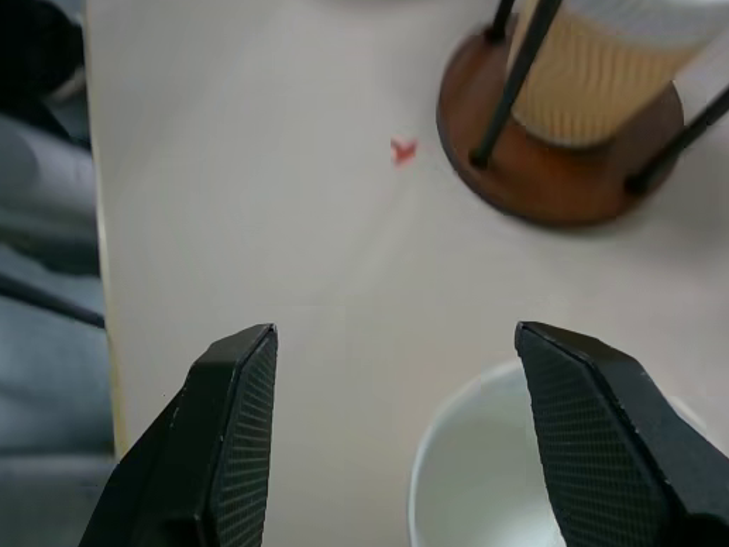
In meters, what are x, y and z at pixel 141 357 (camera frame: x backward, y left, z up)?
(-0.210, 0.086, -0.032)

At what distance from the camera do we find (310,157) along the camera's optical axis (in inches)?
9.45

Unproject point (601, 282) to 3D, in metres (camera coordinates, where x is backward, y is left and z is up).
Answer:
(-0.231, -0.096, -0.004)

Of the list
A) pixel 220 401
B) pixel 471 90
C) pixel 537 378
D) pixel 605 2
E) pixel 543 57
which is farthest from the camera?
pixel 471 90

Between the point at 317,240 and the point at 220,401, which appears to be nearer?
the point at 220,401

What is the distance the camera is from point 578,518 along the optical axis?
8.0 centimetres

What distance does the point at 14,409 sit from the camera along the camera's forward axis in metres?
0.86

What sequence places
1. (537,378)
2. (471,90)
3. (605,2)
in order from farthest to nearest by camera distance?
(471,90)
(605,2)
(537,378)

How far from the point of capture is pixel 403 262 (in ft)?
0.75

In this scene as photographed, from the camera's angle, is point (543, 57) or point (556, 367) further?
point (543, 57)

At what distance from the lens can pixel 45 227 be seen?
0.40 meters

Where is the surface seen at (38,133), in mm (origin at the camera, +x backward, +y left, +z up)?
(-409, 246, 106)

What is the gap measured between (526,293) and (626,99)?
8.0 cm

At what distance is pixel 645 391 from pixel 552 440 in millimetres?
22

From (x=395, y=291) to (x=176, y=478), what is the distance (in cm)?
16.8

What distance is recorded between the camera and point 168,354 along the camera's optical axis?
0.21 m

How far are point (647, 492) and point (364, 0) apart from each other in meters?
0.26

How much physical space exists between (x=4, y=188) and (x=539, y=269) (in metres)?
0.35

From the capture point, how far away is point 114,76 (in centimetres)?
24.5

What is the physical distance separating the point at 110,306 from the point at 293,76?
12.8cm

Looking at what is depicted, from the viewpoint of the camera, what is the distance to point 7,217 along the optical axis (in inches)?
14.75

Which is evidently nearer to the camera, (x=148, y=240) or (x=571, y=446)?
(x=571, y=446)

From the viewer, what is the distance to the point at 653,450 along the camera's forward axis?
0.212 feet
